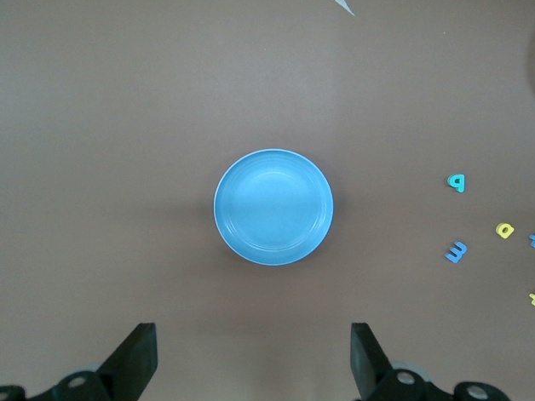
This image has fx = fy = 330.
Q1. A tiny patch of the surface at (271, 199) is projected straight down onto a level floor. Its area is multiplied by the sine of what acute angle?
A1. 88°

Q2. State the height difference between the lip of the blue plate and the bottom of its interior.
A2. 17 mm

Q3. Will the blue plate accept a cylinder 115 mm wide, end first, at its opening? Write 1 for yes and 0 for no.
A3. 1

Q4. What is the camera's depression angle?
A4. 79°

